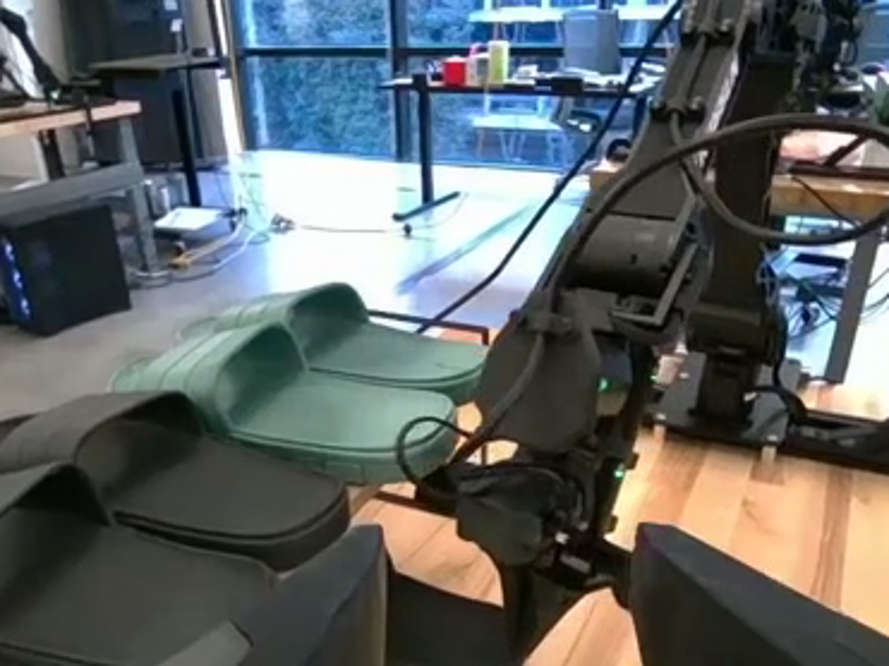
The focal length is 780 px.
How far should the end effector advance along its axis to be level with the black slide at <204, 492> (cm)?
=> 28.8
Is the black slide at <204, 492> left or right of the robot hand?
=> left
